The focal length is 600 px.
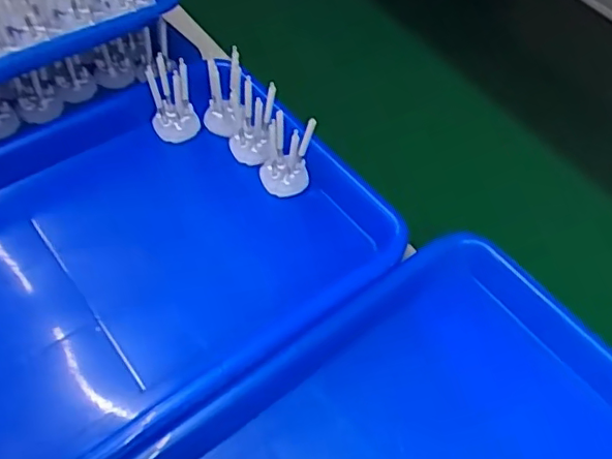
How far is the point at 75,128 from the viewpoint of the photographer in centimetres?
46.4

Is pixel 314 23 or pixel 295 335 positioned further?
pixel 314 23

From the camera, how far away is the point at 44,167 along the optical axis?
456 millimetres

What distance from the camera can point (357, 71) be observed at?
52.01 inches

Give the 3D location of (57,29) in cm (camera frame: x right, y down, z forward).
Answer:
(-18.6, -15.0, 44.7)

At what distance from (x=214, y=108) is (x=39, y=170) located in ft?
0.470

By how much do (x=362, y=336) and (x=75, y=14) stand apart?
1.054ft

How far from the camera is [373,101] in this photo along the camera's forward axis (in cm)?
137.3

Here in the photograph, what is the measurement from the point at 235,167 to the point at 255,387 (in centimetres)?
18.7

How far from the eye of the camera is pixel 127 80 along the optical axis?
52.6cm

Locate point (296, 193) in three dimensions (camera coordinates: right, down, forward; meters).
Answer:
(-0.008, -0.028, 0.465)

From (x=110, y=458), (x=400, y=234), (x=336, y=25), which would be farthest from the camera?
(x=336, y=25)

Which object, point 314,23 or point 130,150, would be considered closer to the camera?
point 130,150

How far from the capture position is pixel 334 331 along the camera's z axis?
389mm

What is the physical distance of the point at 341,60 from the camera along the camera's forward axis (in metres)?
1.323

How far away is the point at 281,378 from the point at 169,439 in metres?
0.076

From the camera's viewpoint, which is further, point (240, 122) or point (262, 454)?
point (240, 122)

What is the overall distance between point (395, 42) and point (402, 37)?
2.3 centimetres

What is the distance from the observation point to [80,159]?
0.466m

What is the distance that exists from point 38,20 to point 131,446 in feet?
1.021

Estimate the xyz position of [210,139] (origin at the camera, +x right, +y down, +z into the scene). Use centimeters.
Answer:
(-7.8, -7.4, 48.6)

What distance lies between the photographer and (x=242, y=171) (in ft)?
1.573

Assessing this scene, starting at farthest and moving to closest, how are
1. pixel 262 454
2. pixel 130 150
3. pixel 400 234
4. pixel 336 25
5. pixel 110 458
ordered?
1. pixel 336 25
2. pixel 130 150
3. pixel 400 234
4. pixel 262 454
5. pixel 110 458
